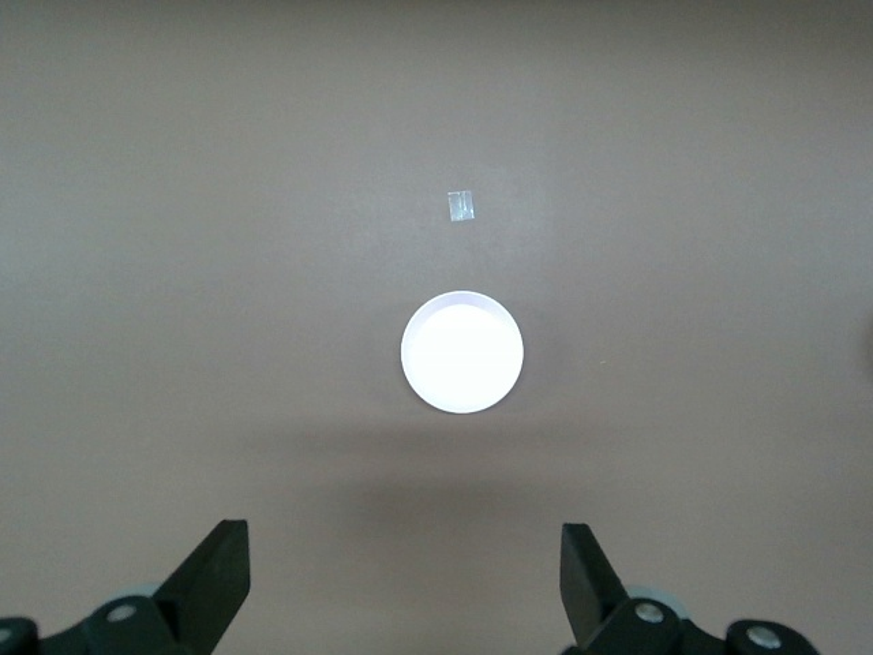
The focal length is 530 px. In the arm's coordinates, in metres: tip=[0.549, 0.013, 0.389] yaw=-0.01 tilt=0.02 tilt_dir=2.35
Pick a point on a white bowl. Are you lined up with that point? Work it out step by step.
White bowl: pixel (463, 354)
Spot straight below the gripper: (437, 365)
Offset right in the picture ~ 0.027 m
Offset up in the picture ~ 0.011 m
Picture right, in the arm's axes = (cos(yaw), sin(yaw)) = (cos(-0.01), sin(-0.01)) = (1.000, -0.010)
Picture up, in the arm's axes = (-sin(yaw), cos(yaw)) = (0.010, 1.000)
Move = offset right * picture right + offset up * picture up = 0.027 * (1.000, -0.010) + 0.011 * (0.010, 1.000) = (0.027, 0.011) m
New position = tip + move = (0.549, 0.013) + (0.027, 0.011) = (0.576, 0.024) m
Length of the move = sqrt(0.027**2 + 0.011**2) = 0.029 m
Lined up (within 0.02 m)? 0.029 >= 0.02, so no
